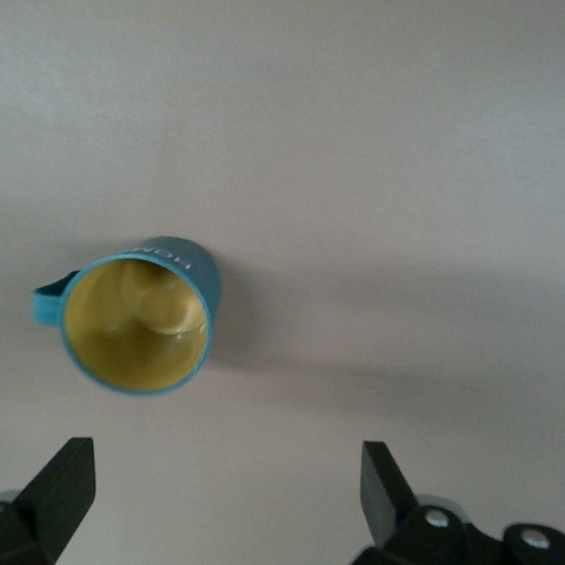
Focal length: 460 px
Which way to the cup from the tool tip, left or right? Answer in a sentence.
It's left for the cup.
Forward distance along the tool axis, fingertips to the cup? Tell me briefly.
Close to 17.8 centimeters.
